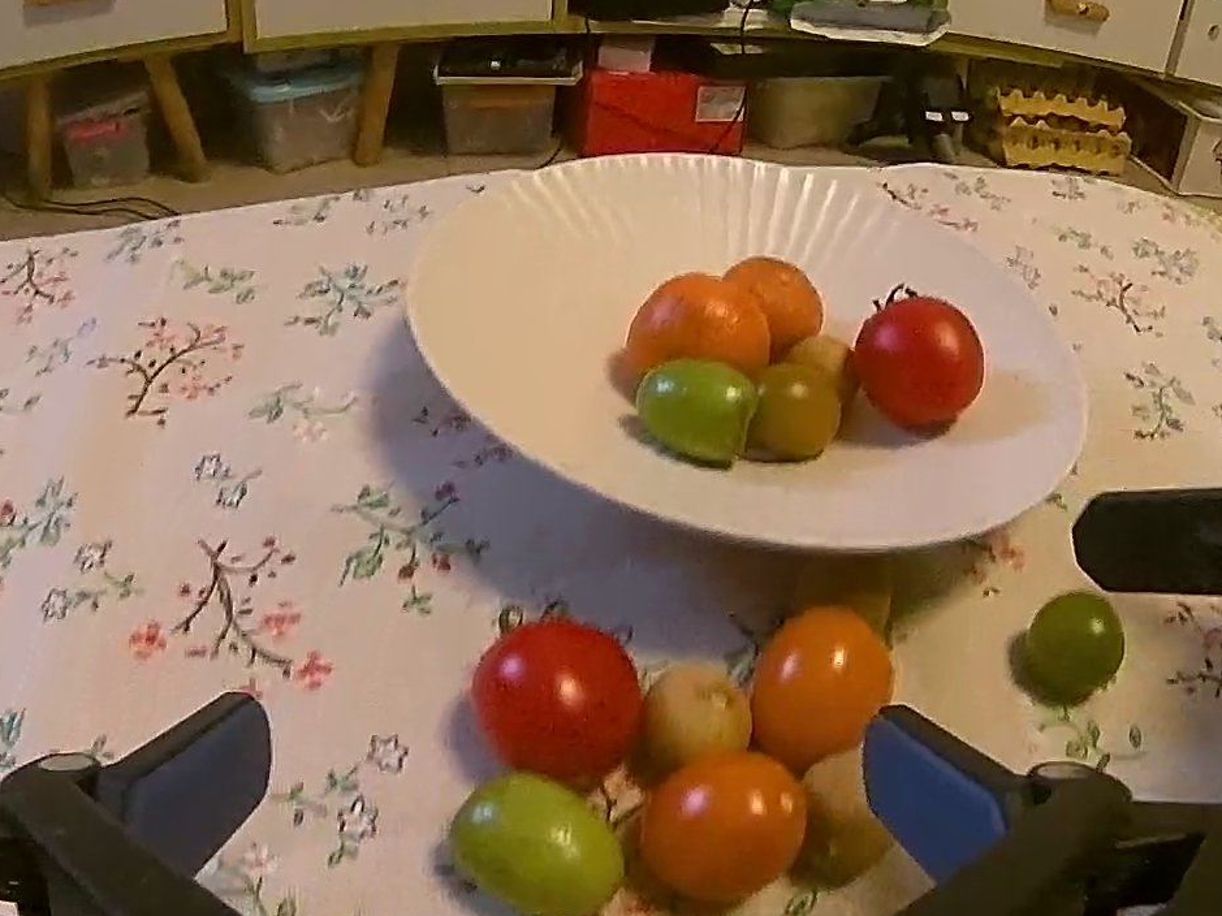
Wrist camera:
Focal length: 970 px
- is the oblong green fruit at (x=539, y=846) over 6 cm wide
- no
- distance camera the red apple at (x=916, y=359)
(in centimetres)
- ~26.9 cm
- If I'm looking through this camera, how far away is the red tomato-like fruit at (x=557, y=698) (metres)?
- ~0.197 m
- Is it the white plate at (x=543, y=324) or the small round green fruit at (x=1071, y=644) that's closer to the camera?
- the small round green fruit
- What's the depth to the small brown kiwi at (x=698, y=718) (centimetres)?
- ~20.1 cm
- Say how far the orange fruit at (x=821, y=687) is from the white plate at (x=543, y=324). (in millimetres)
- ~151 mm
